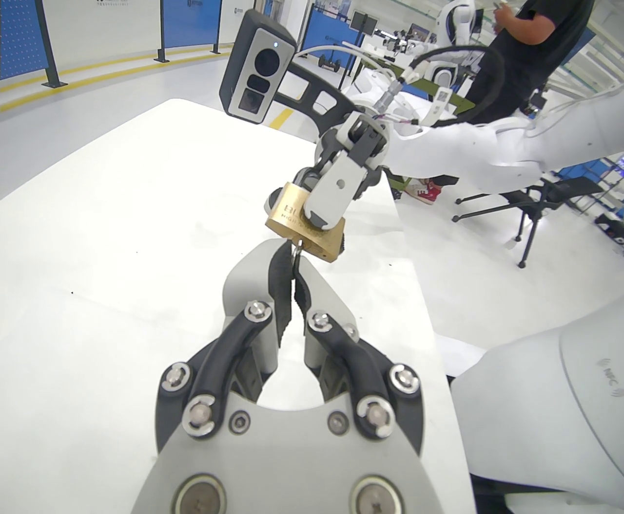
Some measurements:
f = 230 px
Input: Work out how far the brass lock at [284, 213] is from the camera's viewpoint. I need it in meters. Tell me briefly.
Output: The brass lock at [284, 213] appears at a camera distance of 0.126 meters.
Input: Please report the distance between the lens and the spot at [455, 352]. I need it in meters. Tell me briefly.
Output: Along the camera's viewing axis, the spot at [455, 352] is 0.624 meters out.
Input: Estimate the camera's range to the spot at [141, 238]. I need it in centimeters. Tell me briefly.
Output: The camera sees the spot at [141, 238] at a depth of 28.2 centimeters.
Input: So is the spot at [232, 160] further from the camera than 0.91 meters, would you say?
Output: no
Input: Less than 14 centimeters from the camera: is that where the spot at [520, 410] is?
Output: no
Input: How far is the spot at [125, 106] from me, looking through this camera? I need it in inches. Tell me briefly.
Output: The spot at [125, 106] is at a depth of 68.5 inches.
